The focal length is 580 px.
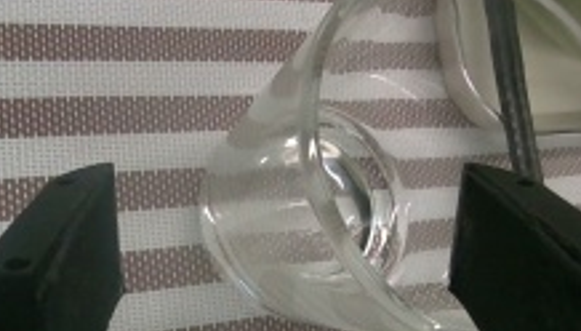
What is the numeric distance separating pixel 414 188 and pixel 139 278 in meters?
0.097

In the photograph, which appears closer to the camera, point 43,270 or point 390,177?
point 43,270

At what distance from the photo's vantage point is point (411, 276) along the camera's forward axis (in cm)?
19.1

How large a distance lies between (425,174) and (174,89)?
3.57 inches

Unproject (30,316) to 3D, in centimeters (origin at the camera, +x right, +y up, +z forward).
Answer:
(-3.1, -1.8, 6.6)

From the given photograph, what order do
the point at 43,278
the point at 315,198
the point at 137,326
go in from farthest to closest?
the point at 137,326
the point at 315,198
the point at 43,278

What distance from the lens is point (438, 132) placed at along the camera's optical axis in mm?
210

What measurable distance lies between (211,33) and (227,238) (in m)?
0.066

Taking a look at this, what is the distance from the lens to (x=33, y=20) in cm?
16.0

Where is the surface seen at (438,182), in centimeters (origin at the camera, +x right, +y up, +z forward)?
(5.0, -0.6, 20.5)

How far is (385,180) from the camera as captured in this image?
0.197m

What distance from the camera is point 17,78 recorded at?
6.06 inches

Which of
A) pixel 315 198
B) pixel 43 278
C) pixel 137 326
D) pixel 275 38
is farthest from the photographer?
pixel 275 38

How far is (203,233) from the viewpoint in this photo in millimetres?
166

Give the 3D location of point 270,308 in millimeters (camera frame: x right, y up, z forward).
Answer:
(-6, -42, 169)

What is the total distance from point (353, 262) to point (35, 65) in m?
0.114

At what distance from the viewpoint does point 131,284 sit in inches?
6.07

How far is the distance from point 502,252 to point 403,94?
12.0 centimetres

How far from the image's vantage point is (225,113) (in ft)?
0.585

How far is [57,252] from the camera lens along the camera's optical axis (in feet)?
0.240

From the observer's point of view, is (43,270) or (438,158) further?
(438,158)

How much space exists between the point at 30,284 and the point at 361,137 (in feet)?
0.471

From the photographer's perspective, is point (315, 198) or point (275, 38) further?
point (275, 38)
